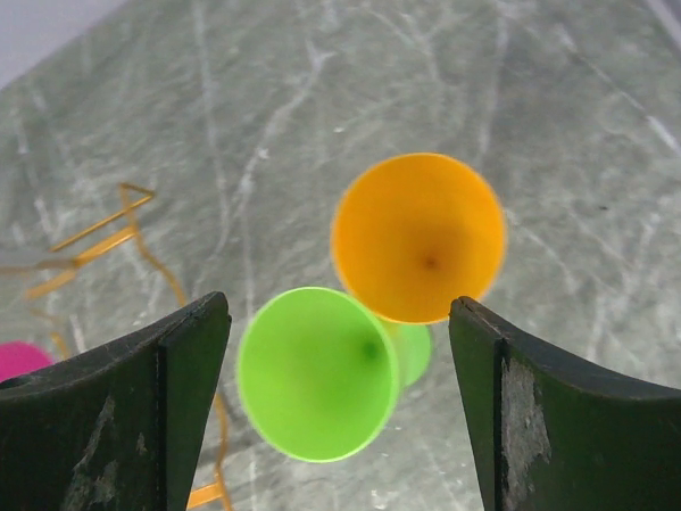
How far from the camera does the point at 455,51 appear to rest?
15.34 inches

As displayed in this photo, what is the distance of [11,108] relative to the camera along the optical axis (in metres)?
0.536

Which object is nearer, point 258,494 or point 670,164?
point 670,164

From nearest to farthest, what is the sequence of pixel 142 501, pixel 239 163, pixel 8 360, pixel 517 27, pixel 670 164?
pixel 142 501
pixel 8 360
pixel 670 164
pixel 517 27
pixel 239 163

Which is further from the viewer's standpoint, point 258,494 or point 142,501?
point 258,494

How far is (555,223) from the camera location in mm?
348

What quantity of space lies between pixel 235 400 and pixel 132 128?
0.304 meters

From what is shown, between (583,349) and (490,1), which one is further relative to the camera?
(490,1)

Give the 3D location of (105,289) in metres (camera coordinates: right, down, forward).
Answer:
(-0.241, 0.035, 0.464)

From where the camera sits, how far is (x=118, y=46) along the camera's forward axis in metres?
0.501

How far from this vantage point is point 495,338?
100mm

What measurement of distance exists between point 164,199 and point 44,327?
0.622 ft

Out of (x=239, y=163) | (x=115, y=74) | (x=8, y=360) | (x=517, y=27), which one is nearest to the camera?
(x=8, y=360)

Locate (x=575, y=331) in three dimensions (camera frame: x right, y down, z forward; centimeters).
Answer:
(18.0, 5.8, 33.5)

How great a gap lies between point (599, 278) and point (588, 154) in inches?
3.91

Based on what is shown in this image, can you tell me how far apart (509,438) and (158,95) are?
49.4 cm

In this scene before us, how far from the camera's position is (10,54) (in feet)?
1.689

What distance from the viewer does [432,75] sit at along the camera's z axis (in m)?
0.393

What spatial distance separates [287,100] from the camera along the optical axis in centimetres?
43.1

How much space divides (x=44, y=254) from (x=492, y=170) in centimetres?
47.1

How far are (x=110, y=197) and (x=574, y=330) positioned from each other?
46.1 cm

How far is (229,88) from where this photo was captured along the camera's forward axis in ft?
1.484

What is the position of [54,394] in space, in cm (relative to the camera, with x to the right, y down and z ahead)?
(-4.4, 2.1, 7.0)
